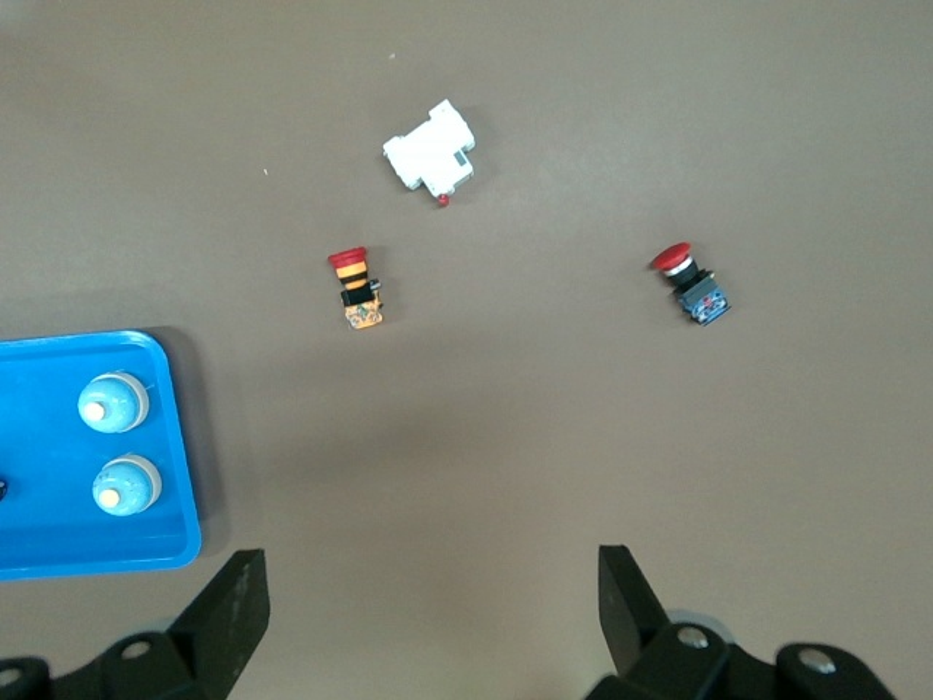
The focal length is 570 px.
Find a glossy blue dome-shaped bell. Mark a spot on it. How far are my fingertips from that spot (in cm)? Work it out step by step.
Where the fingertips would meet: at (432, 557), depth ≈ 16.4 cm
Glossy blue dome-shaped bell: at (114, 400), depth ≈ 56.6 cm
Ahead = object depth - fingertip depth = 56.6 - 16.4 = 40.2 cm
Right of the fingertips ≈ -34.9 cm
Down from the fingertips ≈ -1.1 cm
Straight-line distance = √(ahead² + right² + down²) = √(40.2² + (-34.9)² + (-1.1)²) = 53.2 cm
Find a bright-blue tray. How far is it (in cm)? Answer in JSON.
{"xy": [56, 533], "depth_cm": 63.9}
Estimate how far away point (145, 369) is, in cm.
60.0
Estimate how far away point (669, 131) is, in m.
0.536
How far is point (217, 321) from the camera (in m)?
0.588
